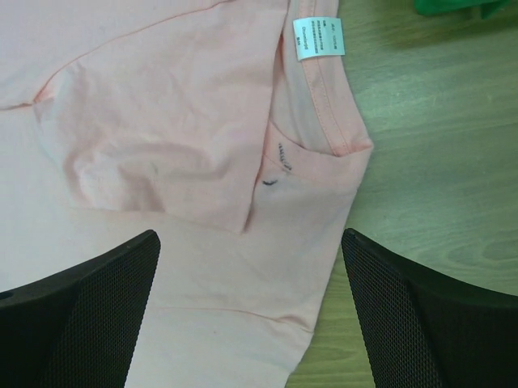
The lateral shift required before the jaws line up with the pink cloth at <189, 117> is 0.05 m to the left.
The gripper's remaining advance to be level with the white label at <319, 35> is 0.14 m.
The off-center distance of the white label at <319, 35> from the gripper centerline is 0.05 m to the right.
